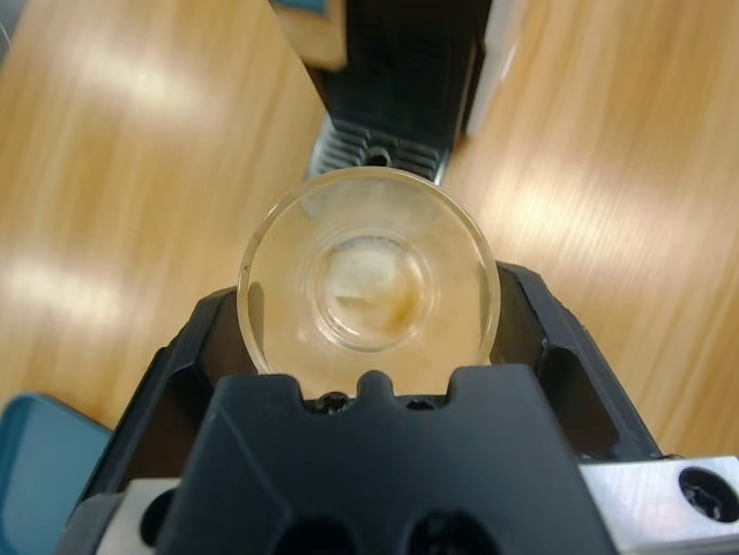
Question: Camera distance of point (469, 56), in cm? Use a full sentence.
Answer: Relative to the camera, point (469, 56) sits at a depth of 13 cm.

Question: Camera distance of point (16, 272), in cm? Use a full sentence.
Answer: Relative to the camera, point (16, 272) sits at a depth of 29 cm.

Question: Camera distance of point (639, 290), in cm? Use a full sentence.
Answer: Relative to the camera, point (639, 290) sits at a depth of 22 cm.

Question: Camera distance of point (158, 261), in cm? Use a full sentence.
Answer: Relative to the camera, point (158, 261) sits at a depth of 27 cm.

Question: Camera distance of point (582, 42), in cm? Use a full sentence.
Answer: Relative to the camera, point (582, 42) sits at a depth of 22 cm.

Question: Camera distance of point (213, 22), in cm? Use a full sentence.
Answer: Relative to the camera, point (213, 22) sits at a depth of 26 cm.

